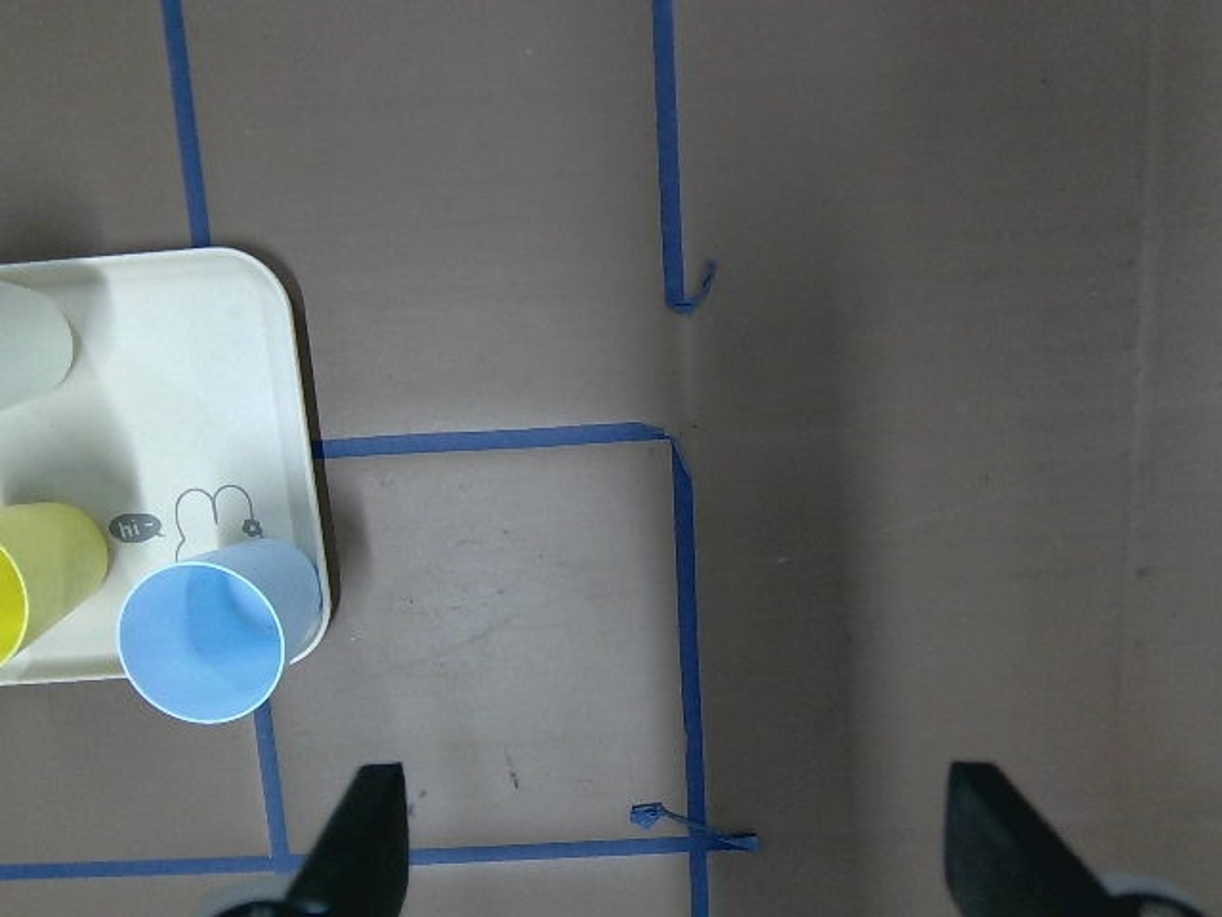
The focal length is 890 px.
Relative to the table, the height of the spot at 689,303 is zero inches.
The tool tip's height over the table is twelve inches.
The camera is eighteen inches above the table.
